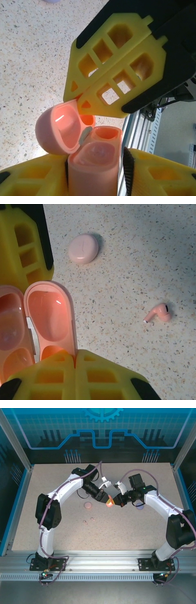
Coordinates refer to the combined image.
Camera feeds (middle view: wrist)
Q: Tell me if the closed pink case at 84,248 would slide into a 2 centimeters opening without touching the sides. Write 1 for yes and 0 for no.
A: 0
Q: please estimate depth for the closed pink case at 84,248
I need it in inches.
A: 10.5 inches
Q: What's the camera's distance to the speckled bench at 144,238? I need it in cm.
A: 24.9 centimeters
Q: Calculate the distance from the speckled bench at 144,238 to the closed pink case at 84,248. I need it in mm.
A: 87 millimeters
